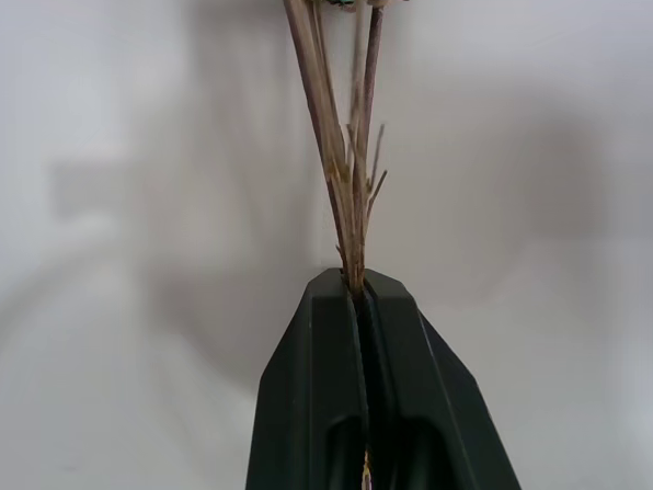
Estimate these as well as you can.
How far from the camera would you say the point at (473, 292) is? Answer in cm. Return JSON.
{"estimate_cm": 10.1}
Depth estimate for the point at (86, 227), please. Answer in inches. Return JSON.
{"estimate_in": 4.1}
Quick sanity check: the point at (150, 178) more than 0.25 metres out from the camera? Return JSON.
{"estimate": false}
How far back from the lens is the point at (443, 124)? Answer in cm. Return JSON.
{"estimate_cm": 9.7}
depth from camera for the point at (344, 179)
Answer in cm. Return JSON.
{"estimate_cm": 9.7}
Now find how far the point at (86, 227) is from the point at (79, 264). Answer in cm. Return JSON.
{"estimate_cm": 0.9}
